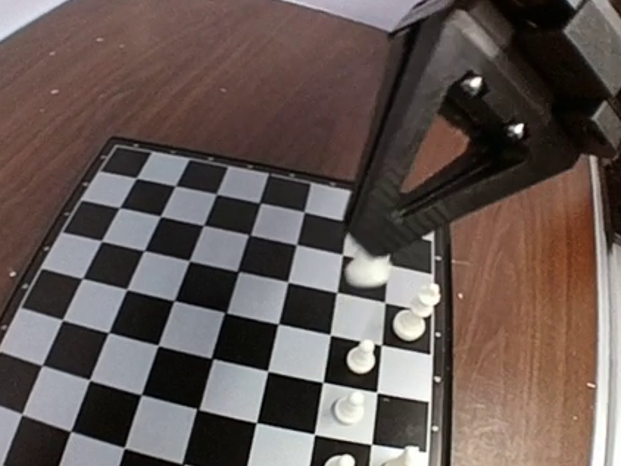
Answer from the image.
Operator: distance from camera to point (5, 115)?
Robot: About 41.0 centimeters
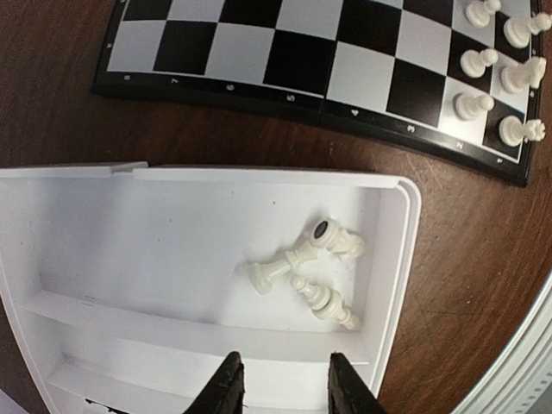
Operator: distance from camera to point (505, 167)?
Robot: About 14.0 centimeters
